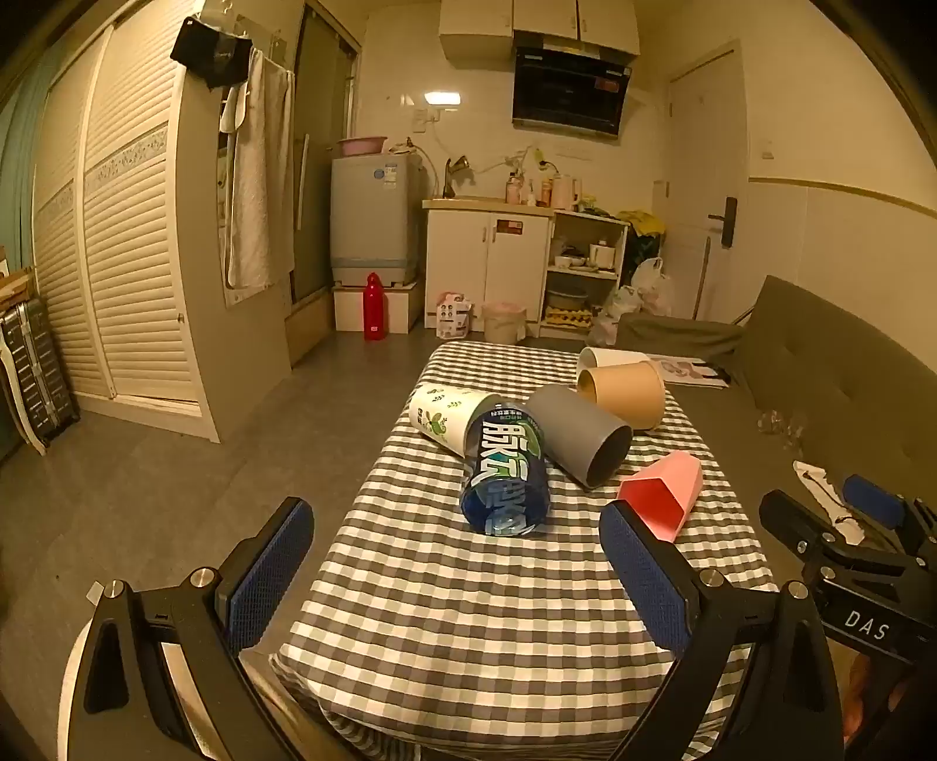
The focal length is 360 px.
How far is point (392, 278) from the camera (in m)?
1.985
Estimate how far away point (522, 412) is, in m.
0.314
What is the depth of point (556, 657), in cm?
17.9
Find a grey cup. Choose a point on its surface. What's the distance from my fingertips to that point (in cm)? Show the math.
Where the fingertips would meet: pixel (454, 495), depth ≈ 13.1 cm
Grey cup: pixel (584, 437), depth ≈ 30.5 cm
Forward = object depth - fingertip depth = 30.5 - 13.1 = 17.4 cm
Right of the fingertips ≈ 11.5 cm
Down from the fingertips ≈ -0.3 cm
Total distance = sqrt(forward^2 + right^2 + down^2) = sqrt(17.4^2 + 11.5^2 + (-0.3)^2) = 20.9 cm
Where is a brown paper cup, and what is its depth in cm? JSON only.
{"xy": [629, 392], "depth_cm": 37.3}
